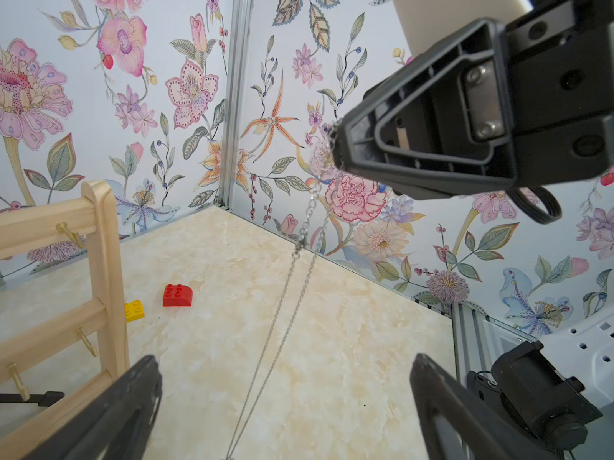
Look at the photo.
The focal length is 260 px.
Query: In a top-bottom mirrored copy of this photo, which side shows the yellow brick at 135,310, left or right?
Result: left
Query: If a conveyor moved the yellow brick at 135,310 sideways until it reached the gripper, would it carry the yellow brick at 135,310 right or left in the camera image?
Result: right
